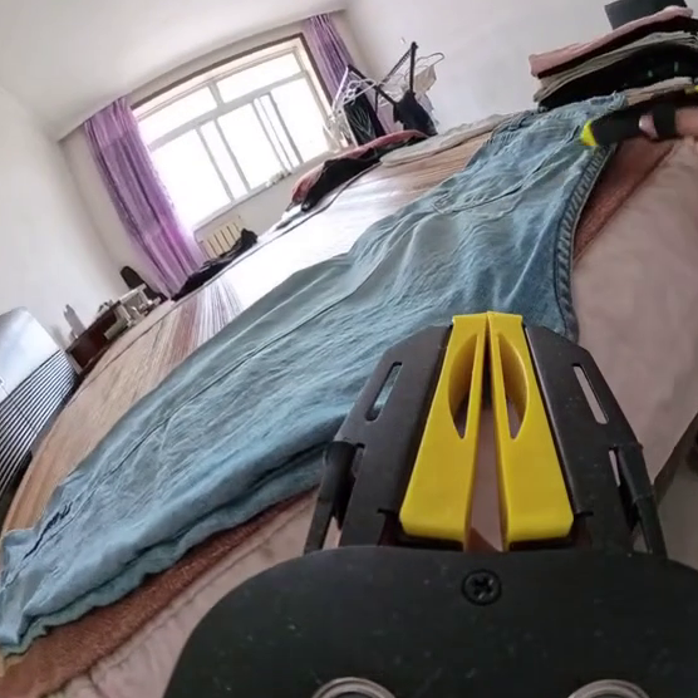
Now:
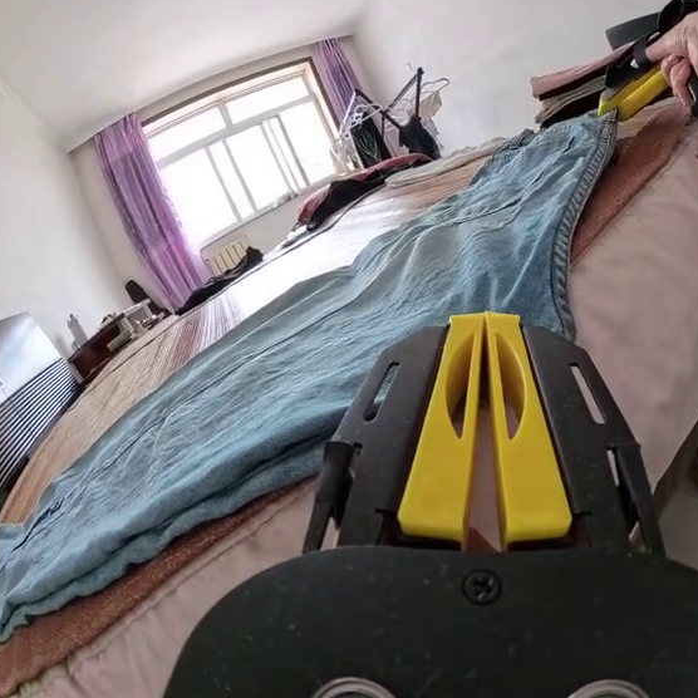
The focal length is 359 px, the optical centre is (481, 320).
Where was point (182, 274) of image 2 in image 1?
[177, 258]
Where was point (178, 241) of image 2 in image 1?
[172, 224]
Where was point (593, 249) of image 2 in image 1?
[595, 244]
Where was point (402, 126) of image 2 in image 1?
[396, 101]
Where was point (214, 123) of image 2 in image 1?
[204, 103]
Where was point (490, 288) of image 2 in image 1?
[492, 285]
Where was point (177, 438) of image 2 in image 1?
[183, 442]
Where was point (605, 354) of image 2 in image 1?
[607, 353]
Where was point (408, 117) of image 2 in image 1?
[402, 92]
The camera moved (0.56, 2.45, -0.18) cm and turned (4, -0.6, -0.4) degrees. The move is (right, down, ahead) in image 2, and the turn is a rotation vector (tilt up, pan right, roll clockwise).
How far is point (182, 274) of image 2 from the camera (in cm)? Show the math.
Same point in image 1: (177, 258)
Lens distortion: too large to triangulate
Depth by eye: about 399.5 cm
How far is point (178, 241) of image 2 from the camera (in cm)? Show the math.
Same point in image 1: (172, 224)
Lens distortion: too large to triangulate
Depth by eye: about 392.3 cm
